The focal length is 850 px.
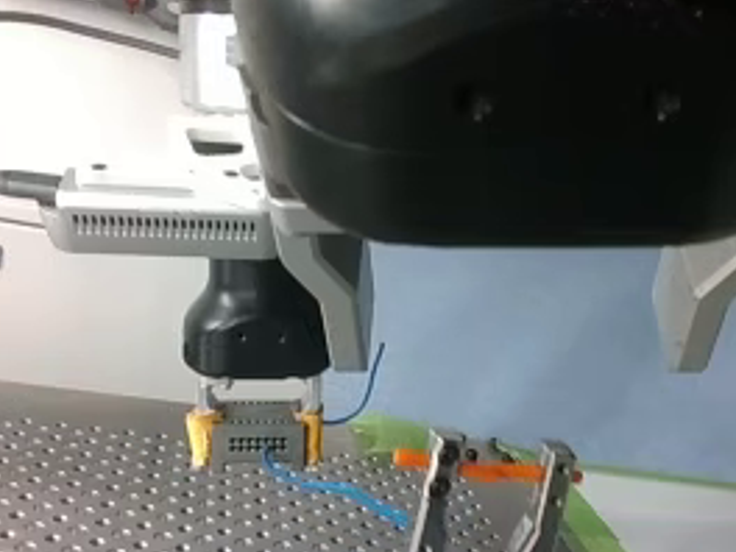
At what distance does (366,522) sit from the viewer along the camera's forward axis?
1.623ft

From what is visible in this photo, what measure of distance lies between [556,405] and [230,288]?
462 millimetres

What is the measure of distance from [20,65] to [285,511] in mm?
781

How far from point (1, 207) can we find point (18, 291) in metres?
0.10

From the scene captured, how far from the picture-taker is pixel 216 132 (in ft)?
1.18

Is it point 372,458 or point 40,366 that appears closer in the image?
point 372,458

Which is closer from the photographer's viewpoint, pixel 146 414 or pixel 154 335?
pixel 146 414

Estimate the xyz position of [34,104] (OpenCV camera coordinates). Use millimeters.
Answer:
(-397, -205, 1077)

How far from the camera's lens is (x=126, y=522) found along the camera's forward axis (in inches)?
17.61

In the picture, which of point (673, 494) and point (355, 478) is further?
point (673, 494)

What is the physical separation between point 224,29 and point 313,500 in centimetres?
27.5

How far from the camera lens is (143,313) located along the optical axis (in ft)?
3.41

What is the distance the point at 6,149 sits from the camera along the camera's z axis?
1084mm

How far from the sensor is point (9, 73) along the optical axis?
3.498ft

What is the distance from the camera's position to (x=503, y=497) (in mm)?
567

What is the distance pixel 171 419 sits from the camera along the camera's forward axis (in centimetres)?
59.4

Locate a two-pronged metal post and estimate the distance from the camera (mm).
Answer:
(430, 539), 167 mm

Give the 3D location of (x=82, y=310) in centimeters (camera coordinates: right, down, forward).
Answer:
(-33.2, 4.2, 103.4)
